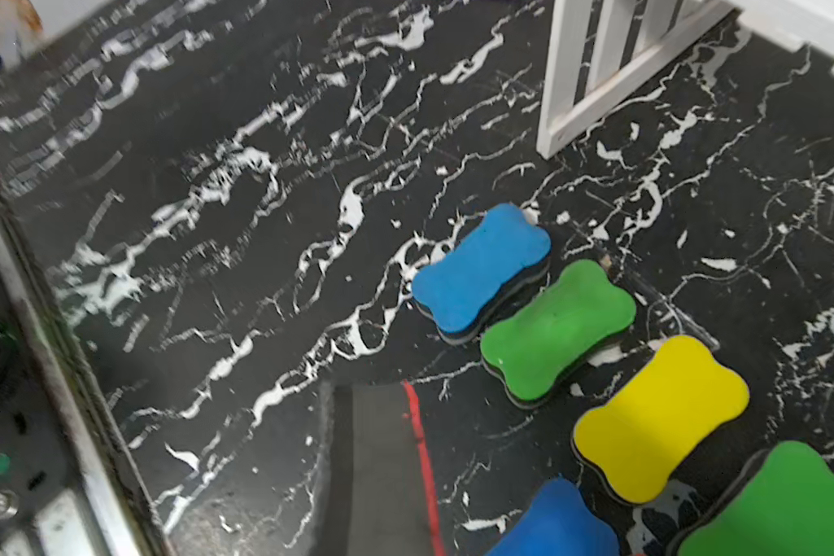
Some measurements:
Q: how long the yellow foam eraser located at (x=687, y=395) is?
A: approximately 6.8 cm
